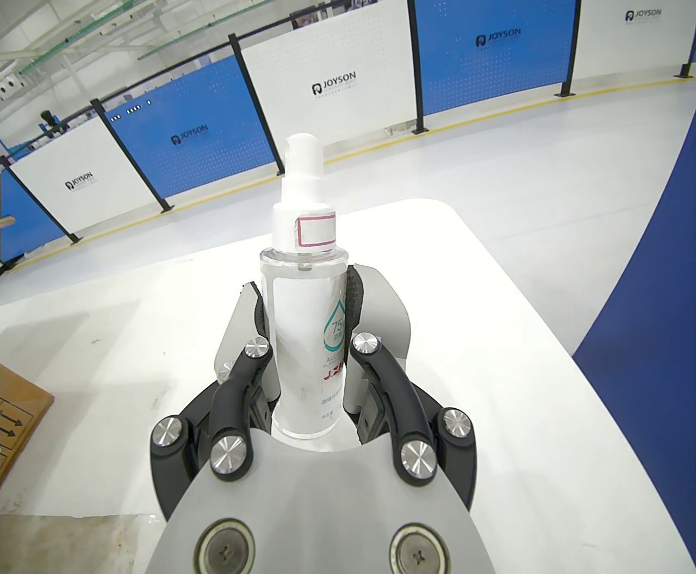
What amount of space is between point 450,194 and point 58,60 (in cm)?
503.7

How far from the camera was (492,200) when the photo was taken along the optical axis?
1409 mm

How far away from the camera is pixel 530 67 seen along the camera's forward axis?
2169mm

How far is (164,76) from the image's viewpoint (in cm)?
218.3

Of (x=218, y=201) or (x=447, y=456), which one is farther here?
(x=218, y=201)

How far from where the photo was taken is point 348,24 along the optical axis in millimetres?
1945

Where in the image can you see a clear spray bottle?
(305,336)

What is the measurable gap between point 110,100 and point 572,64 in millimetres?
4304

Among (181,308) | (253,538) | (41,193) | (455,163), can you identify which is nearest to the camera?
(253,538)

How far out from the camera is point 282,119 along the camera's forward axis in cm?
237.2

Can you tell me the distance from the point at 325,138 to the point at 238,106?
0.819 metres

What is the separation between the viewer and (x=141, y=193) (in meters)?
2.844

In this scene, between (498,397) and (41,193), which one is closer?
(498,397)

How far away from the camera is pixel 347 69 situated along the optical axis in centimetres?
214.3

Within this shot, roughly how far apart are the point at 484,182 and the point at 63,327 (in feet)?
6.272

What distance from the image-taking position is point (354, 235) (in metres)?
0.309

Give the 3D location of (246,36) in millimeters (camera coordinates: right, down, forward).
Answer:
(-680, -1980, 2007)

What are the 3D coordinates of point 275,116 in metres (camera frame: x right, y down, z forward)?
(-0.511, -1.503, 2.357)
